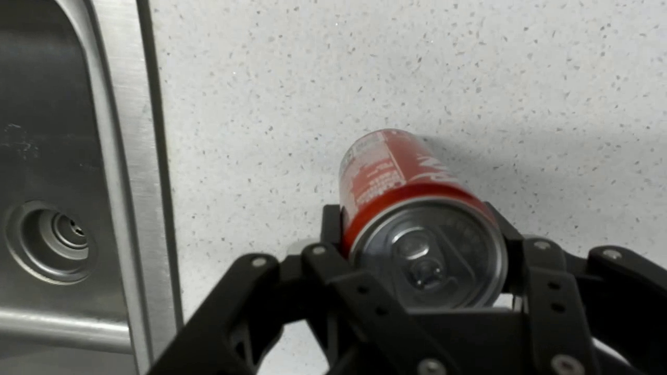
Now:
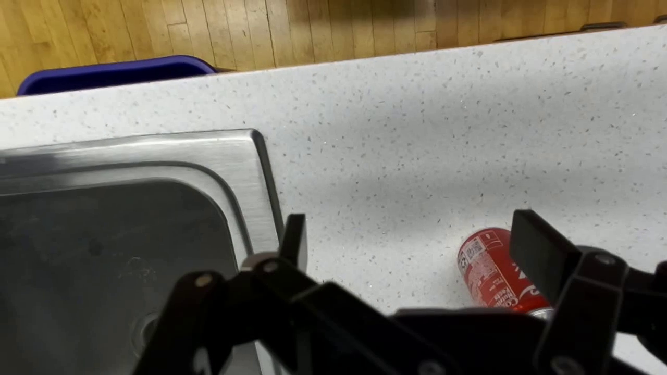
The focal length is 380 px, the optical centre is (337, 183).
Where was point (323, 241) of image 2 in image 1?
[209, 97]
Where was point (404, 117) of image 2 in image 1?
out of view
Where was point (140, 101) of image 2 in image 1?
out of view
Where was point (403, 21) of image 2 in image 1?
out of view
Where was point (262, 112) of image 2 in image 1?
out of view
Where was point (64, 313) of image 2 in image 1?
out of view
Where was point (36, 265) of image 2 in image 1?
out of view
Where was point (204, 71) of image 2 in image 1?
out of view
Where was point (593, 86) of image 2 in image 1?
out of view
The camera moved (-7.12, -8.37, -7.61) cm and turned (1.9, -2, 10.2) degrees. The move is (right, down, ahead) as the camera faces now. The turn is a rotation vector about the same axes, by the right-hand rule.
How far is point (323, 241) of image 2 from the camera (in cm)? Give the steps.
Same point in image 1: (209, 97)
Lens distortion: small
Corrected for the turn = (209, 97) rotated by (-1.9, 2, -10.2) degrees = (212, 133)
Disparity in x = 212 − 323 = -111 px
Pixels from centre = 212 − 337 = -125 px
Depth = (focal length × move right − pixels from centre × move ahead) ÷ disparity = (380 × (-7.12) − (-125) × (-7.61)) ÷ (-111) = (-2705.6 − 951.25) ÷ (-111) = -3656.85 ÷ (-111) = 32.9 cm
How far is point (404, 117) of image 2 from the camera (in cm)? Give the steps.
Same point in image 1: out of view, so can't triangulate
Depth ≈ 29.1 cm
